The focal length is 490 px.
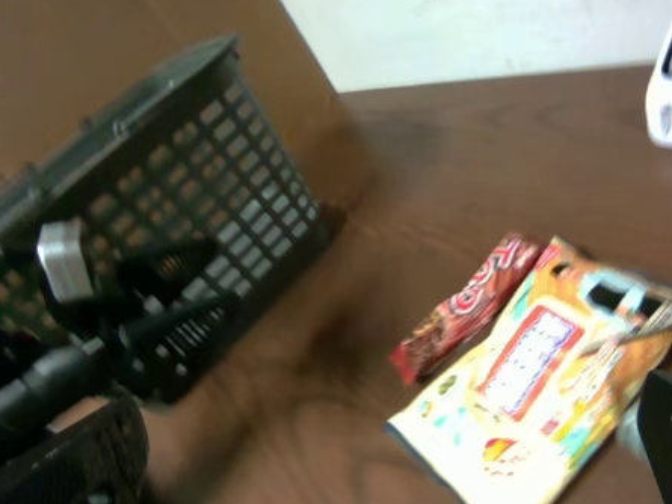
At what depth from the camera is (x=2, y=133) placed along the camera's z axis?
0.820 metres

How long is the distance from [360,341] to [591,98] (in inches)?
16.21

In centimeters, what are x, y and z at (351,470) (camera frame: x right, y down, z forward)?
(1.4, 18.2, 40.9)

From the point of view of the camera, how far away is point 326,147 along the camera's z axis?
92.2 cm

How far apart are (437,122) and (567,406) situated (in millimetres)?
539

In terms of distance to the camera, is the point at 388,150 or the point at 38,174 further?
the point at 388,150

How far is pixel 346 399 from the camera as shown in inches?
18.32

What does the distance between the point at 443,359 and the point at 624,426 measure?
0.155 m

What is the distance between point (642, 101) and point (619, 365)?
1.202 feet

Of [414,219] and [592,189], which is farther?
[414,219]

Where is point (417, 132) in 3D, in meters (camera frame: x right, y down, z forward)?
(0.131, -0.191, 0.771)

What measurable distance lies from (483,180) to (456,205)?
4.8cm

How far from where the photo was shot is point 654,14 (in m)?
0.520

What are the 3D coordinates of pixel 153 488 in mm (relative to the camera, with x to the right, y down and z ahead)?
(-191, 249, 533)

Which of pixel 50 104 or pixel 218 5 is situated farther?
pixel 218 5

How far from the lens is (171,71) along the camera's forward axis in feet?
2.274

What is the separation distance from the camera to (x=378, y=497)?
379 millimetres

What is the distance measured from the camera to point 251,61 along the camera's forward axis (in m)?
0.997

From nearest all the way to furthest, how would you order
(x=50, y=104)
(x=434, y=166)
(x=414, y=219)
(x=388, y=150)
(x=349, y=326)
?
(x=349, y=326) < (x=414, y=219) < (x=434, y=166) < (x=388, y=150) < (x=50, y=104)

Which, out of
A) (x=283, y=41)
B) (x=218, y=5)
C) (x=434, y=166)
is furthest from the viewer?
(x=283, y=41)

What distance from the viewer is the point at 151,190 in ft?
1.689

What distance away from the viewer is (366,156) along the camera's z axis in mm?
808

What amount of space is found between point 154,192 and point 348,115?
0.549m
